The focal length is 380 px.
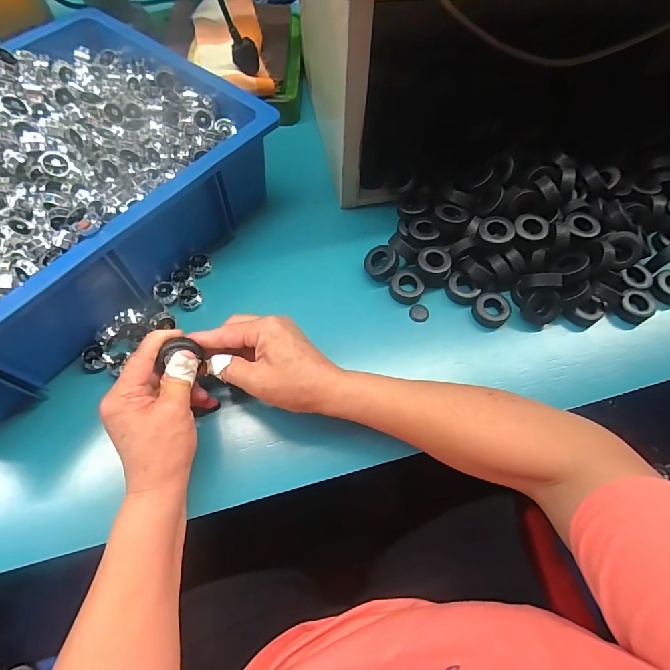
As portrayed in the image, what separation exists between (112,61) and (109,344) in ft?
1.195

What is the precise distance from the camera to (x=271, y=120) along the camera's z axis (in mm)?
406

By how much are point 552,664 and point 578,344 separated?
306mm

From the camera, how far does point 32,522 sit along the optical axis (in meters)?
0.328

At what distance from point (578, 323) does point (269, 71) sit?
532mm

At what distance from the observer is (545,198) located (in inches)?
16.94

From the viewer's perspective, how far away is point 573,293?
42.3cm

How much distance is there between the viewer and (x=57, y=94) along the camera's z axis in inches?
15.24

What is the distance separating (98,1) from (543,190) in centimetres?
63.5

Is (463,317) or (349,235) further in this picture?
(349,235)

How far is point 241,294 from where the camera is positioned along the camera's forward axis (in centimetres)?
45.5

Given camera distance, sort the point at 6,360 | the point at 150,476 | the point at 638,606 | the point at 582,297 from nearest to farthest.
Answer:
1. the point at 638,606
2. the point at 150,476
3. the point at 6,360
4. the point at 582,297

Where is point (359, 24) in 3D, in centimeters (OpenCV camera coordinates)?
(2.0, -25.9, 31.8)

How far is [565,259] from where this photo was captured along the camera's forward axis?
1.398ft

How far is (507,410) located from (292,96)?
520 mm

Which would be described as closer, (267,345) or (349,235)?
(267,345)

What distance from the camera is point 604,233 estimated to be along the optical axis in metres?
0.472

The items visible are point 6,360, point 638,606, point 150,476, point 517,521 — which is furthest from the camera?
point 517,521

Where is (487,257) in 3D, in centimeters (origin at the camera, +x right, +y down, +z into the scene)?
(17.1, -8.7, 42.9)

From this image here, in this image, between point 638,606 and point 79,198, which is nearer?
point 638,606

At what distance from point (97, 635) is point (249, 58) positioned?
625 millimetres

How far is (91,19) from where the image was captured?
473 mm

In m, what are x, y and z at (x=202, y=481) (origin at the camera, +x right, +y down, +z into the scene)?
(-0.117, 0.129, 0.335)
